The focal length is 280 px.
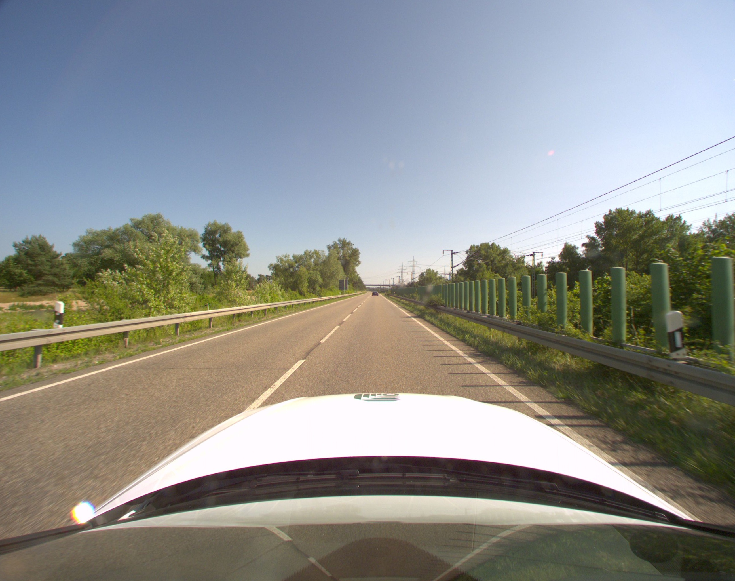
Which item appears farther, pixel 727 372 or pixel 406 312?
pixel 406 312

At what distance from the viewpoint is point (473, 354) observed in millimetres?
6508

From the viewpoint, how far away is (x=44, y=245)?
58476 mm

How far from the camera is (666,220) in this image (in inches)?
2332

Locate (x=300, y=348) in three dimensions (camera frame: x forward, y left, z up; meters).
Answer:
(7.31, 1.93, -1.57)

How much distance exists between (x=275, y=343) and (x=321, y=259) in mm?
61050

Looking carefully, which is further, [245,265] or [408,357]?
[245,265]

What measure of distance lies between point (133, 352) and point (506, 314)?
958 cm

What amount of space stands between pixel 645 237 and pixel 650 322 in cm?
7407

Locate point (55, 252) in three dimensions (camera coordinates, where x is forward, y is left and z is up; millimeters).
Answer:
(61788, 71183, 7968)

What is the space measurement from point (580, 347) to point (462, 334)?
4.12 meters

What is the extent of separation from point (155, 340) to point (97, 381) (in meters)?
4.12

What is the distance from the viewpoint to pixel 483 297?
32.3 feet

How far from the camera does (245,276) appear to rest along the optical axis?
724 inches

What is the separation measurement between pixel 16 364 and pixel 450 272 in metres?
43.8

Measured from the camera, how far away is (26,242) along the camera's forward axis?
188 feet

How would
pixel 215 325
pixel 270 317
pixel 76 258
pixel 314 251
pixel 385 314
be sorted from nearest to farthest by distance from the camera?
1. pixel 215 325
2. pixel 270 317
3. pixel 385 314
4. pixel 76 258
5. pixel 314 251

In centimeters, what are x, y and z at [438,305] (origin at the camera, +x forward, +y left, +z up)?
(1583, -381, -92)

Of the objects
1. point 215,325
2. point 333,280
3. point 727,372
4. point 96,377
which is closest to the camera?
point 727,372

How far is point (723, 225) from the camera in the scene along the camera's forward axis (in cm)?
7777

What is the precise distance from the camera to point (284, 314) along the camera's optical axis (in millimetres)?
18002

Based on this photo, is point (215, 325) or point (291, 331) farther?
point (215, 325)

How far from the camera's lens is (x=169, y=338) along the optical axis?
30.3 ft
